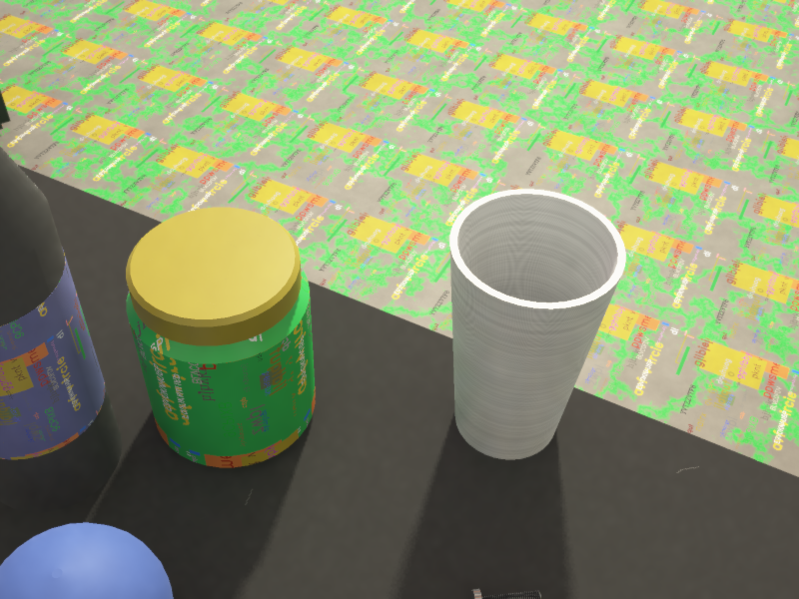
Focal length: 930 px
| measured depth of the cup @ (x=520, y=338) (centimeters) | 35.6 |
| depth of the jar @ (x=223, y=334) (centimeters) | 35.6 |
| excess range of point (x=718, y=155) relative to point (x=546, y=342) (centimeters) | 152.6 |
